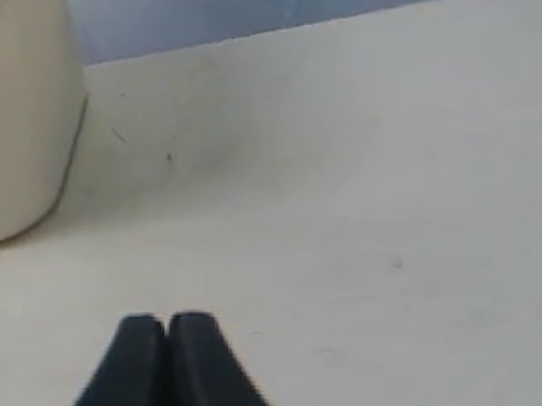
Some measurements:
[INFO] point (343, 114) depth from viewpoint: 55cm
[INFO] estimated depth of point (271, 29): 82cm
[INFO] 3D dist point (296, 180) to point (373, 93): 11cm
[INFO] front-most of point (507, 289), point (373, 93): Point (507, 289)
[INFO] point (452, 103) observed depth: 54cm
